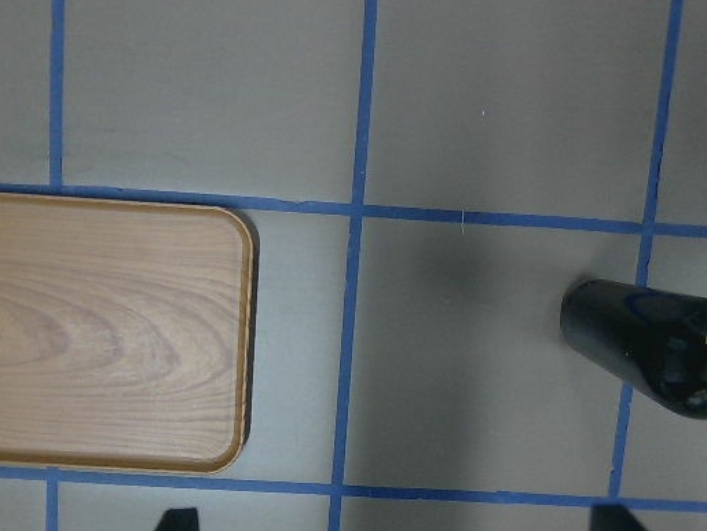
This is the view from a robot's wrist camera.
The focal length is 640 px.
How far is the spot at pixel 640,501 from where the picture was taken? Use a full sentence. Seen from the camera, the spot at pixel 640,501 lies at a depth of 0.554 m.
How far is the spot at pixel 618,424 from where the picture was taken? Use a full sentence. Seen from the camera, the spot at pixel 618,424 lies at a depth of 0.546 m.
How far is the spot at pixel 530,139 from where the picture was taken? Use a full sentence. Seen from the camera, the spot at pixel 530,139 lies at a depth of 0.522 m.
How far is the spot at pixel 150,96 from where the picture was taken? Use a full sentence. Seen from the camera, the spot at pixel 150,96 lies at a depth of 0.506 m.
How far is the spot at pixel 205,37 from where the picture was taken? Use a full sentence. Seen from the camera, the spot at pixel 205,37 lies at a depth of 0.504 m.
